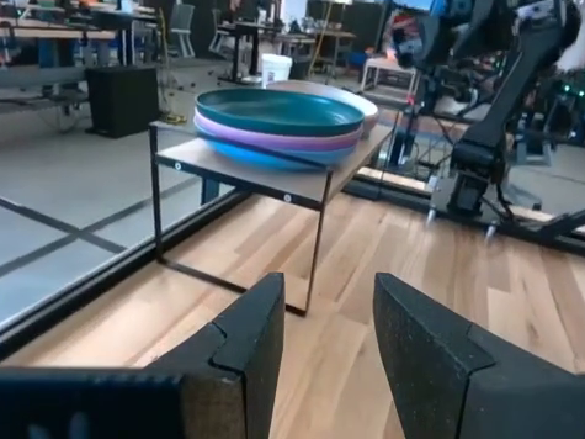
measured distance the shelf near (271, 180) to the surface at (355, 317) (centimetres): 18.8
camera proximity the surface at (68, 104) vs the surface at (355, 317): surface at (355, 317)
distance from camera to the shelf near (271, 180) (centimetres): 40.5
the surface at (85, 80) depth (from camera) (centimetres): 350.8
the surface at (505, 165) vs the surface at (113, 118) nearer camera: surface at (505, 165)
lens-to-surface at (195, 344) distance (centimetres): 6.6
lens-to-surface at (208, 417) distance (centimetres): 4.2
